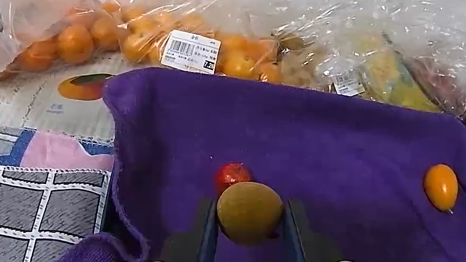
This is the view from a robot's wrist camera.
> If a sensor reports each object's distance from the lens in meters, which reading would be lower, the small red fruit near (231,173) or the brown-green kiwi?
the brown-green kiwi
> With two side-by-side cameras at this spot, which would have the bigger pixel offset between views: the small red fruit near (231,173) or the brown-green kiwi?
the brown-green kiwi
> If this photo were rotated 180 degrees, would the purple towel near (332,140) end up left of centre?
yes
